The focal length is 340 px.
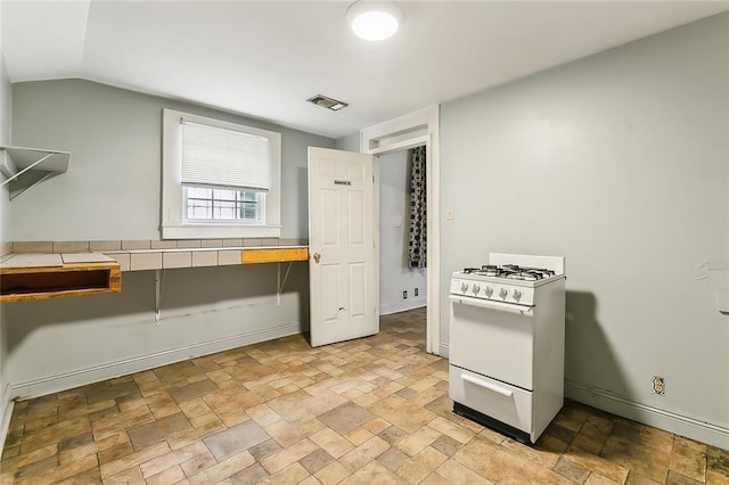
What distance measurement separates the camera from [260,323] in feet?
12.0

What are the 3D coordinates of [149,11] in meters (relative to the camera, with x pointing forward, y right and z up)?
(1.81, -1.14, 1.22)

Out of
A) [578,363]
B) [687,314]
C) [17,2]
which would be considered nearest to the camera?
[17,2]

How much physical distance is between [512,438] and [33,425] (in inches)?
113

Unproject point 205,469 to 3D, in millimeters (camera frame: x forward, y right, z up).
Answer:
(1686, -785, -1122)

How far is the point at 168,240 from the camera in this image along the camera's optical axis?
9.98 ft

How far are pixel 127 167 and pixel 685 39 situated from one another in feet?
13.0

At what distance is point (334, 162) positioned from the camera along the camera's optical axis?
3646 mm

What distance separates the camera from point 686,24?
6.40 ft

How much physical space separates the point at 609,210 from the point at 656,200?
237 millimetres

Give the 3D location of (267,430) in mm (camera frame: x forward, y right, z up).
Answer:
(2020, -576, -1116)

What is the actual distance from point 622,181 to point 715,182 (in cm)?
42

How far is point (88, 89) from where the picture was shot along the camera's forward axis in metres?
2.64

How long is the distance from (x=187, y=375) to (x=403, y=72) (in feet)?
9.71

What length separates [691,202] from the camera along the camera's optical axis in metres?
1.95

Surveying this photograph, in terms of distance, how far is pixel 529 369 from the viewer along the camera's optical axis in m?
1.86

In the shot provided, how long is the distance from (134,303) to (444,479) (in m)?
2.72

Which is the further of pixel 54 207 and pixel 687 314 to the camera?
pixel 54 207

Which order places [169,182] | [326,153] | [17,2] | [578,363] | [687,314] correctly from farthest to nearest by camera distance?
[326,153] > [169,182] > [578,363] > [687,314] > [17,2]

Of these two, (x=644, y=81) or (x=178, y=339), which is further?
(x=178, y=339)

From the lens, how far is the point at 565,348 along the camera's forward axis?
2.43m

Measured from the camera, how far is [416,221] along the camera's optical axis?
5.12m

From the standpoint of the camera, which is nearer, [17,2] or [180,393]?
[17,2]
